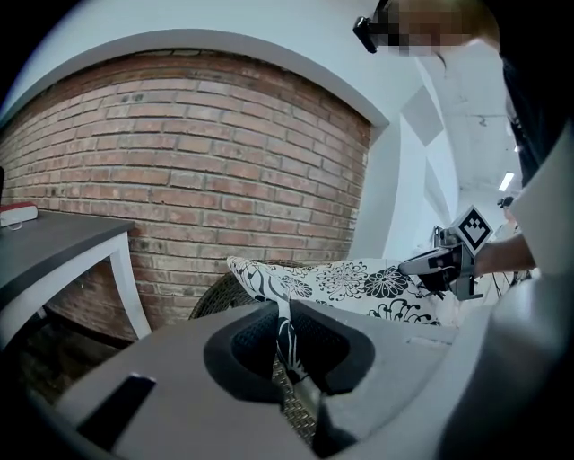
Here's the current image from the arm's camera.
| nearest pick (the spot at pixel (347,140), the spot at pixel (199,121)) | the spot at pixel (199,121) |
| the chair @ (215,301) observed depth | 11.8 inches |
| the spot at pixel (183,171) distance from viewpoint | 14.1 inches |
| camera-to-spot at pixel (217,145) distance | 15.0 inches |
